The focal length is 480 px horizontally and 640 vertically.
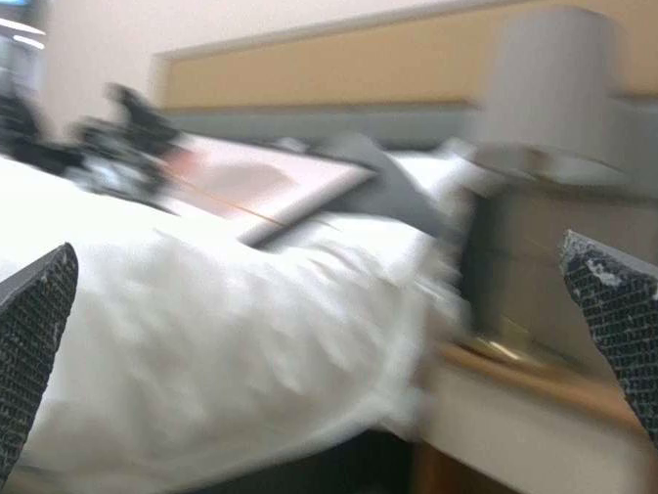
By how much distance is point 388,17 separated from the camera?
4.700 feet

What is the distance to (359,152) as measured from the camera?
1.103 m

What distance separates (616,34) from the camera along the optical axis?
3.647ft

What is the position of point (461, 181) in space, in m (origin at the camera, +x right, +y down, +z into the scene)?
(0.306, -0.116, 1.147)

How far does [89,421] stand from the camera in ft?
1.481

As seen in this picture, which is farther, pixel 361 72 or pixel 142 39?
pixel 142 39

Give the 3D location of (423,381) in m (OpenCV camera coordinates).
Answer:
(0.194, 0.209, 1.029)

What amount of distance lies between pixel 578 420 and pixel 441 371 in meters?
0.242

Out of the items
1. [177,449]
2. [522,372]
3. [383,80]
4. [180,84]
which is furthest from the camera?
[180,84]

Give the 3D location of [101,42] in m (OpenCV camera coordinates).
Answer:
(-1.223, -0.824, 2.393)

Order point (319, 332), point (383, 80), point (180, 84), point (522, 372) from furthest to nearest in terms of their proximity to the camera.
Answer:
1. point (180, 84)
2. point (383, 80)
3. point (522, 372)
4. point (319, 332)

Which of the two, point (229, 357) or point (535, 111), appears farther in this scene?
point (535, 111)

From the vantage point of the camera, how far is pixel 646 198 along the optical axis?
106.8 centimetres

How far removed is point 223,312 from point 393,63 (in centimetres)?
96.2

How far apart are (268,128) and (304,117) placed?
0.158m

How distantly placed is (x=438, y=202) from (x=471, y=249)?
0.130 m

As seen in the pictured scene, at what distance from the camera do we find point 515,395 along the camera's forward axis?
0.927 metres

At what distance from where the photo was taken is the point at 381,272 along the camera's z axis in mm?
804

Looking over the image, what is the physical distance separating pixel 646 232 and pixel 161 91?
1.797 m

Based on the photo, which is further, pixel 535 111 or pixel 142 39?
pixel 142 39

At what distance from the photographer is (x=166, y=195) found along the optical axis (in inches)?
40.85

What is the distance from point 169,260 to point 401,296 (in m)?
0.403

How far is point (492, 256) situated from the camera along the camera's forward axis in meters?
1.182
